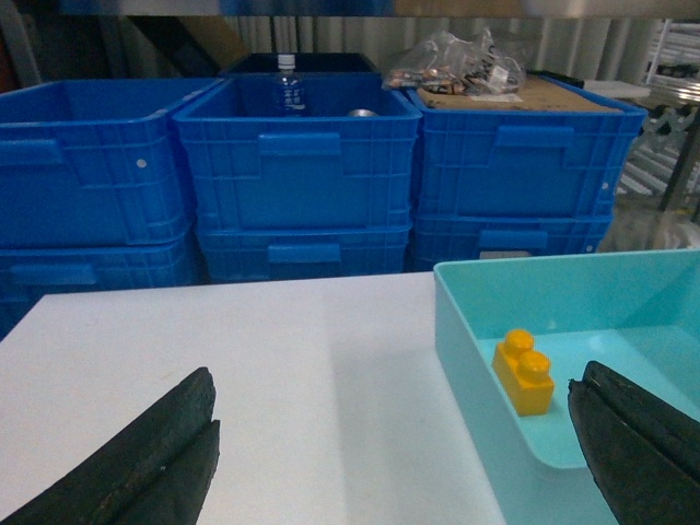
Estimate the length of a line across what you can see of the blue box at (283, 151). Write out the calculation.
Actual span ≈ 28.8 cm
Edge pixels: (188, 155), (411, 148)
Span in the image = sqrt((411 - 188)^2 + (155 - 148)^2) = 223 px
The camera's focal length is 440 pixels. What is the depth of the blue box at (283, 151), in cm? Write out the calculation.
Distance from the camera = focal length * actual span / span in the image = 440 * 28.8 / 223 = 56.8 cm
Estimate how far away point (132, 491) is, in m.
0.07
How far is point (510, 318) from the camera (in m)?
0.48
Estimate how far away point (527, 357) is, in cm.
38.1
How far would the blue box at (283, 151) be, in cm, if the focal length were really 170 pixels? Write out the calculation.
Distance from the camera = focal length * actual span / span in the image = 170 * 28.8 / 223 = 22.0 cm
